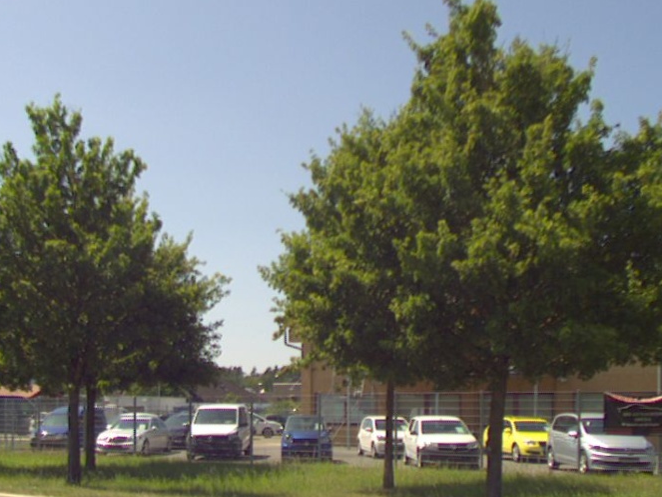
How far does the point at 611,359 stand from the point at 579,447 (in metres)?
9.79

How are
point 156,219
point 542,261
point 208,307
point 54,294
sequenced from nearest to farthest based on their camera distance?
1. point 542,261
2. point 54,294
3. point 156,219
4. point 208,307

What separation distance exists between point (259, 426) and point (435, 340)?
1700 centimetres

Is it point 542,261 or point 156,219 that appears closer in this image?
point 542,261

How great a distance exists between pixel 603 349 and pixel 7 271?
1193 centimetres

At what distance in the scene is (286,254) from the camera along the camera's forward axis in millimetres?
17416

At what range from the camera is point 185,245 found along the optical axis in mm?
29958

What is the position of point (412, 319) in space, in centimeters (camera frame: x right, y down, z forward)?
(111, 98, 1417)

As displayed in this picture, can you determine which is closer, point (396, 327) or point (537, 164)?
point (537, 164)

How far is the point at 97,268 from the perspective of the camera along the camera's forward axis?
65.0 feet

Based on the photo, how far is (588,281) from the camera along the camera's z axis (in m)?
13.6

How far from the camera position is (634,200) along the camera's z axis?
46.6ft

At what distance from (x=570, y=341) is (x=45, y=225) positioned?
1153cm

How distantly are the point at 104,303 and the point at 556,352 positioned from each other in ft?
33.7

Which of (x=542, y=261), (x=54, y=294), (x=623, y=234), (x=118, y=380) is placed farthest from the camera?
(x=118, y=380)

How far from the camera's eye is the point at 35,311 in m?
19.5

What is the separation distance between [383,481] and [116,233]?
26.6ft

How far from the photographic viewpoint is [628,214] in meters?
14.3

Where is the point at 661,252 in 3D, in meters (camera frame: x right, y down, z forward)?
(4.58, 0.11, 14.86)

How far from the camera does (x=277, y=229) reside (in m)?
17.8

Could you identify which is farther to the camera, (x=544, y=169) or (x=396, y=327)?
(x=396, y=327)

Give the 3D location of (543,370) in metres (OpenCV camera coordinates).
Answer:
(3.41, 1.95, 16.69)

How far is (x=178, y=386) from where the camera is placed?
87.9 ft
